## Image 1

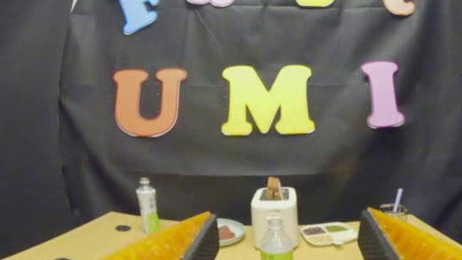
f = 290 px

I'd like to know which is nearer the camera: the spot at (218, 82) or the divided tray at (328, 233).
divided tray at (328, 233)
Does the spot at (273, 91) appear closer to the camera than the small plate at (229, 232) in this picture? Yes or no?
No
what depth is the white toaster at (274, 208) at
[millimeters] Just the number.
700
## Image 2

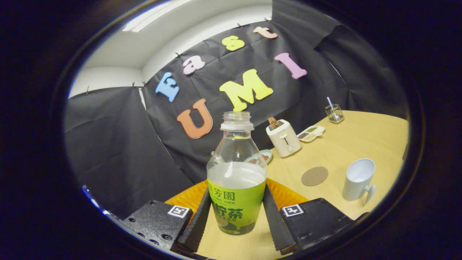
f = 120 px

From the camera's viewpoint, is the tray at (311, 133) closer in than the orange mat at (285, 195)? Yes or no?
No
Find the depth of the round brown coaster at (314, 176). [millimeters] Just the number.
295
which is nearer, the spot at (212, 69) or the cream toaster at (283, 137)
cream toaster at (283, 137)
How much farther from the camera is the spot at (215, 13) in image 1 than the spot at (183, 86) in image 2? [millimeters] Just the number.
193
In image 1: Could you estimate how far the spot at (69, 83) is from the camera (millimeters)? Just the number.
1072
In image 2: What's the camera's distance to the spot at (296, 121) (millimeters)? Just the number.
751
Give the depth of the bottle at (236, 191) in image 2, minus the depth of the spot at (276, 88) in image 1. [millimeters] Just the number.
-955
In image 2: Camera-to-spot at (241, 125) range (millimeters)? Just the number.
108
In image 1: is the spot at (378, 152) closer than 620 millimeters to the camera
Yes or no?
No
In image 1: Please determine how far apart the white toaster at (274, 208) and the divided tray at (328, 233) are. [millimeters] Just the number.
225
